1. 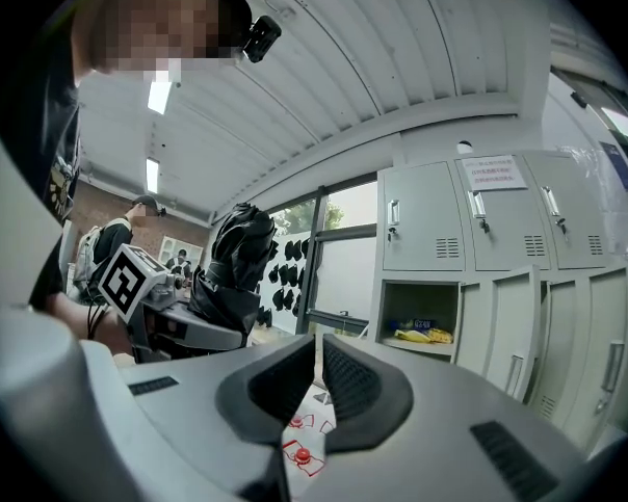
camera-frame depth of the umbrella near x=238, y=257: 0.18 m.
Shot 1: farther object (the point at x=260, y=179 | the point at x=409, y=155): The point at x=260, y=179.
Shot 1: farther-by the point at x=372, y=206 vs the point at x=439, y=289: 0.92 m.
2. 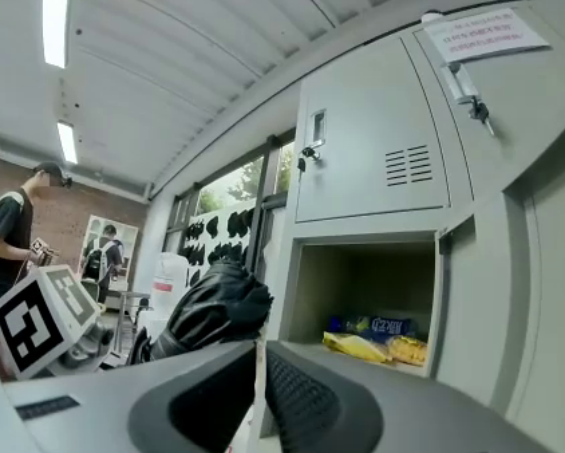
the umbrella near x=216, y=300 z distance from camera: 0.15 m.
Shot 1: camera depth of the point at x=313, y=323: 1.56 m.
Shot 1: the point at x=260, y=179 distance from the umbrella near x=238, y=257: 2.68 m.
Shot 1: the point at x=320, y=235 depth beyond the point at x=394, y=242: 1.23 m.
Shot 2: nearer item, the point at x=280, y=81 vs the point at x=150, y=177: The point at x=280, y=81.
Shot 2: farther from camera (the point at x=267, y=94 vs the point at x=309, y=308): The point at x=267, y=94.
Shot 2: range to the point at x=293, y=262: 0.39 m.
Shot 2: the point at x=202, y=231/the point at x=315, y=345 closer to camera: The point at x=315, y=345.
